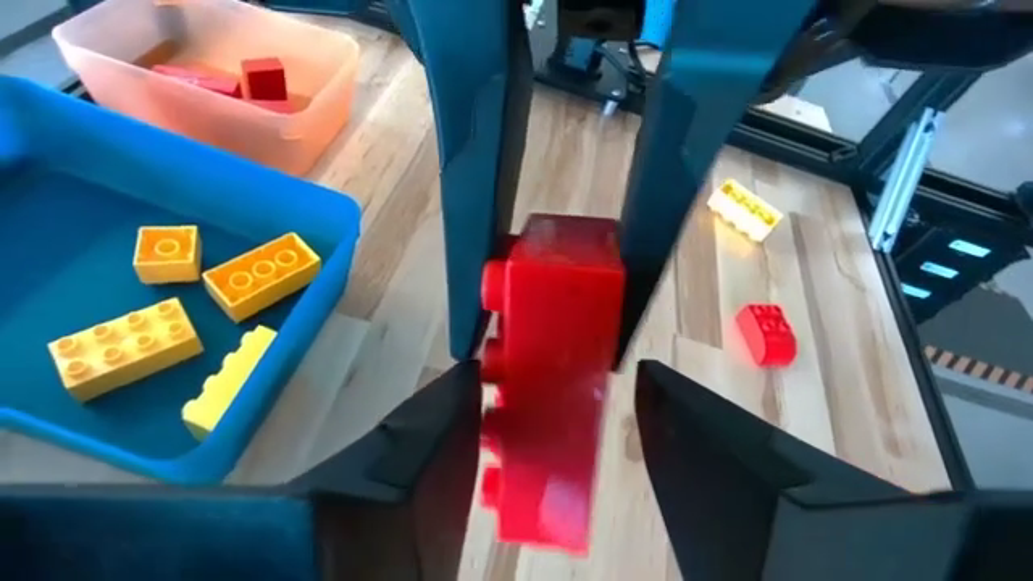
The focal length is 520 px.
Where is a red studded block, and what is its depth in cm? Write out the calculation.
Position in the image: (554, 288)
Edges: (483, 375), (605, 387)
Apparent size = sqrt((605 - 483)**2 + (387 - 375)**2) = 123 px
True size ~ 2.3 cm
Depth = focal length * true size / apparent size = 520 * 2.3 / 123 = 9.7 cm
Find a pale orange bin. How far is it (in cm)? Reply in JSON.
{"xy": [131, 34], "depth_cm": 42.5}
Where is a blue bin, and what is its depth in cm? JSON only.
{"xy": [105, 176], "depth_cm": 37.0}
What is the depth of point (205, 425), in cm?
26.4
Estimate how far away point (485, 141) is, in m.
0.10
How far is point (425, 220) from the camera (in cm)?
42.9
